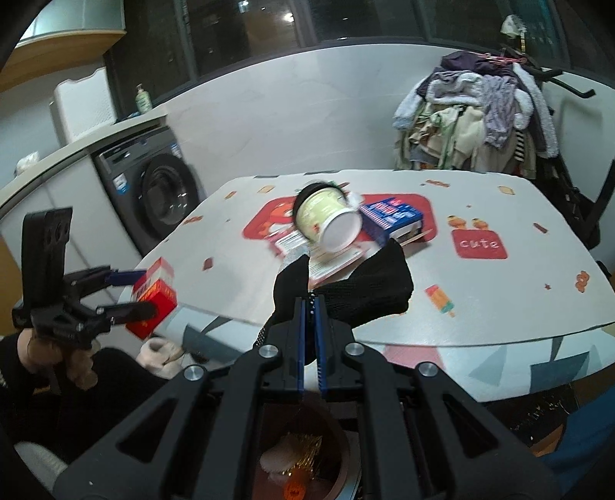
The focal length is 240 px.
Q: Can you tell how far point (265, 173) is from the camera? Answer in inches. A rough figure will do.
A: 53 in
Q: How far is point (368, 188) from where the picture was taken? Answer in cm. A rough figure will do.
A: 54 cm
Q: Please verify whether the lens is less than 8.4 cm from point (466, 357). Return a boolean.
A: False
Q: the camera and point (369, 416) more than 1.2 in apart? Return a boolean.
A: True
